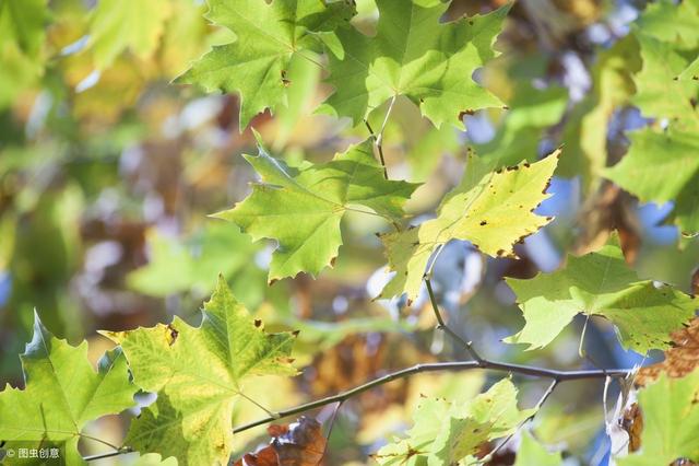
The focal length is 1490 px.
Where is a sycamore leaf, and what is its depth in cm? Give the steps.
Location: (314, 206)
Edge pixels: (244, 230), (416, 184)
Span in pixels = √((416 - 244)² + (230 - 184)²) = 178 px
True span ≈ 12.7 cm
Depth = focal length · true span / span in pixels = 1490 · 12.7 / 178 = 106.3 cm
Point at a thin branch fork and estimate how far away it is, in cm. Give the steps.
Location: (439, 367)
Edge pixels: (233, 429), (626, 370)
Span in pixels = √((626 - 233)² + (429 - 370)²) = 397 px
True span ≈ 28.5 cm
Depth = focal length · true span / span in pixels = 1490 · 28.5 / 397 = 107.0 cm
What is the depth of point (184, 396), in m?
1.057
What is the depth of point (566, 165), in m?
1.458
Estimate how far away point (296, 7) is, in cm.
107.5
